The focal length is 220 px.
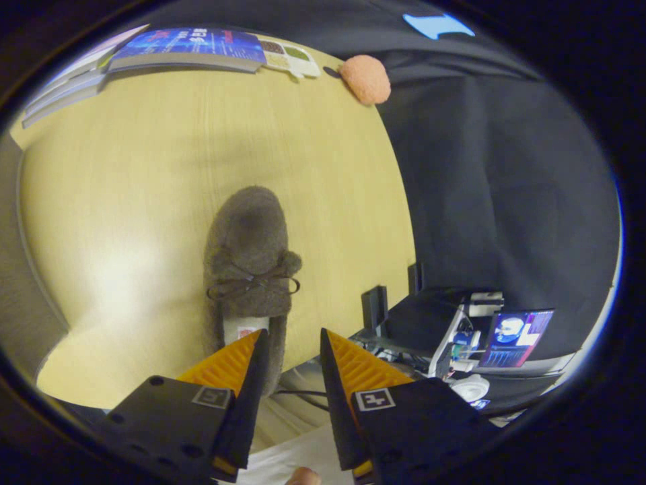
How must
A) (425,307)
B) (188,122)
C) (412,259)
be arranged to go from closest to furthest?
1. (188,122)
2. (412,259)
3. (425,307)

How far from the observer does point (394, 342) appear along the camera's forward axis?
1.278 m

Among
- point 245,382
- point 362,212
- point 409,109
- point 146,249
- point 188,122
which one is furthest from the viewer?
point 409,109

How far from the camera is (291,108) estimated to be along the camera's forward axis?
0.306m

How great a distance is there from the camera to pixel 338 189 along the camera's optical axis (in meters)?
0.349

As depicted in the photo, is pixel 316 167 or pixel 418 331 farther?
pixel 418 331

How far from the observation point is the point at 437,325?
1.105 metres

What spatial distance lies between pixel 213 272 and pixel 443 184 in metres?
0.942

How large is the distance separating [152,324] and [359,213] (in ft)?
1.161

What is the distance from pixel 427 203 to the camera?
91.0 cm

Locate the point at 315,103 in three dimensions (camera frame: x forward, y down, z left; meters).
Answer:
(0.349, -0.311, 0.007)

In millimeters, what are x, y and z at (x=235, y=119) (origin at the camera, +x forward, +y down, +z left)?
(236, -192, 112)

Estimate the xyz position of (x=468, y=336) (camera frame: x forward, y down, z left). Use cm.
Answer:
(77.8, 48.7, -69.2)

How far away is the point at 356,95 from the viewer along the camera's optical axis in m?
0.427

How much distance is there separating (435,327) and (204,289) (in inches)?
52.31

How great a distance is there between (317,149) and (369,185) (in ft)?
0.445

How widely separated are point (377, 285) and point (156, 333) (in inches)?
14.32

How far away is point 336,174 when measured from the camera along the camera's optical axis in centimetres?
35.1

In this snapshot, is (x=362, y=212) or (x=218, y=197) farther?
(x=362, y=212)

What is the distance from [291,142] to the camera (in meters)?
0.295

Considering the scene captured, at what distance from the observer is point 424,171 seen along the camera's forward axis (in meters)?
0.849

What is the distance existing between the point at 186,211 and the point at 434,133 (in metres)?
0.953
